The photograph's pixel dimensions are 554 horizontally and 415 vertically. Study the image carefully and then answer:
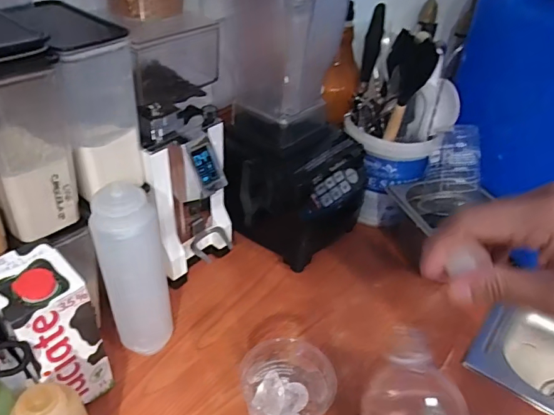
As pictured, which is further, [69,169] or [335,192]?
[335,192]

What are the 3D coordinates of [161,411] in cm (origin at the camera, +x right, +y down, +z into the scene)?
(-14.2, 25.0, 53.4)

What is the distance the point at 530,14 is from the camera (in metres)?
0.706

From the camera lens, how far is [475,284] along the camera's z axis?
267 mm

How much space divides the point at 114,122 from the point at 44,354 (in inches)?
11.38

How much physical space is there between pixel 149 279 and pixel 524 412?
0.493 meters

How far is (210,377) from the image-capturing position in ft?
1.879

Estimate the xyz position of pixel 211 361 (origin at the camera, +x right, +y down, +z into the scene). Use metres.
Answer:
(-0.087, 0.206, 0.590)

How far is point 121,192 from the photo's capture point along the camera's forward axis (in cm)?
46.1

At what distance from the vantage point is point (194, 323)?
0.644 metres

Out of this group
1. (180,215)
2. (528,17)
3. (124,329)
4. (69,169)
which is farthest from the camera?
(528,17)

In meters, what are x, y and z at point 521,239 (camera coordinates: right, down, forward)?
(0.130, 0.019, 0.252)

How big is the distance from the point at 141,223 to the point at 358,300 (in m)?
0.348

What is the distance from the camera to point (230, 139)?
731 mm

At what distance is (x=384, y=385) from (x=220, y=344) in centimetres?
31.0

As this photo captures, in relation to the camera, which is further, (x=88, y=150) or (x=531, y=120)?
(x=531, y=120)

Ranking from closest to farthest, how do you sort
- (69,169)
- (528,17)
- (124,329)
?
(69,169) < (124,329) < (528,17)

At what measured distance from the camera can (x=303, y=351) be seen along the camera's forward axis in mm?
483

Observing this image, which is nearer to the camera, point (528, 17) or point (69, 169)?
point (69, 169)

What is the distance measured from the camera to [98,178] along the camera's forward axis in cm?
52.3

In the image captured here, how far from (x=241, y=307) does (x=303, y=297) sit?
0.094 m

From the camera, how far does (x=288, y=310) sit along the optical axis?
2.208 feet

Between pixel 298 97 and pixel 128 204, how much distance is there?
0.249 m
